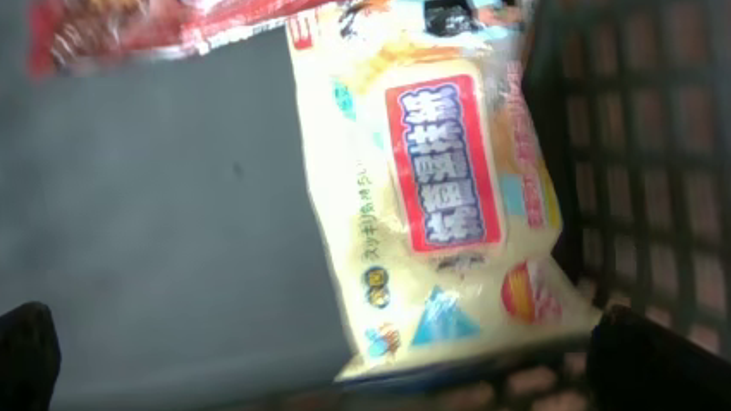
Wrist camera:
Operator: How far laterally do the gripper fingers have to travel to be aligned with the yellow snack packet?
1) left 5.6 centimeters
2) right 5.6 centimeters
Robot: 2) right 5.6 centimeters
